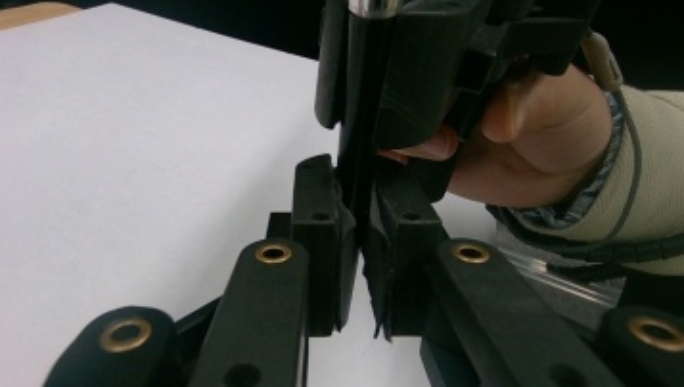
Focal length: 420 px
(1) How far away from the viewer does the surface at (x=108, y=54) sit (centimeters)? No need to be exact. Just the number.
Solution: 41
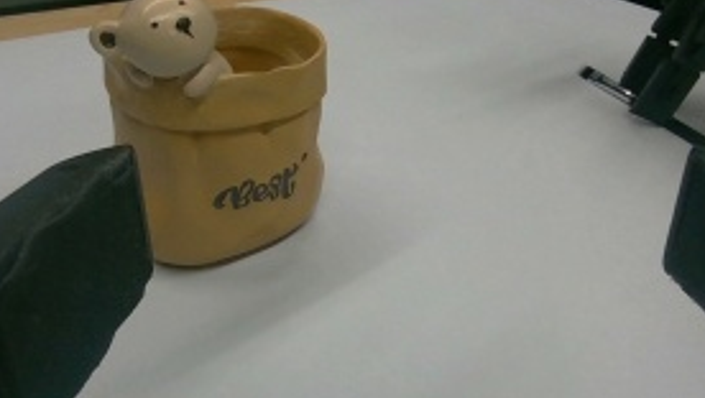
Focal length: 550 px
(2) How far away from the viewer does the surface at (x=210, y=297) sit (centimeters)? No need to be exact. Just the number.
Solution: 20
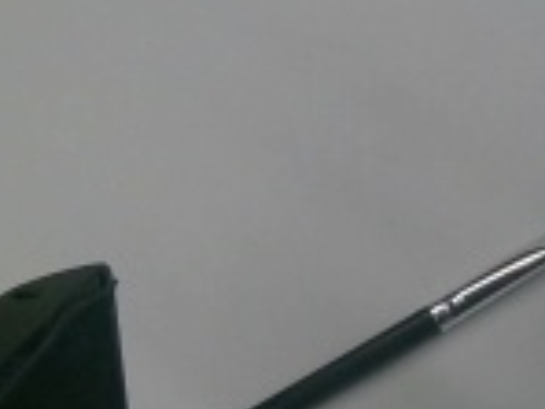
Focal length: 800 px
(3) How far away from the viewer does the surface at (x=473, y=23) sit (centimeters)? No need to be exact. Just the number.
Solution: 23
